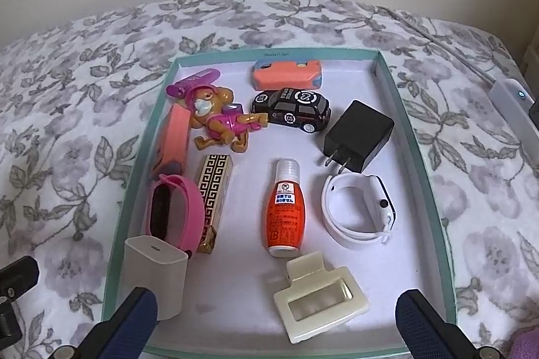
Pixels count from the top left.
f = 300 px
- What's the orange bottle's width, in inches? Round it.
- 1 inch
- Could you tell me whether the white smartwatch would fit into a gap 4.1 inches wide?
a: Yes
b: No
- a
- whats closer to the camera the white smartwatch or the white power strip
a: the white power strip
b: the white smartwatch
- b
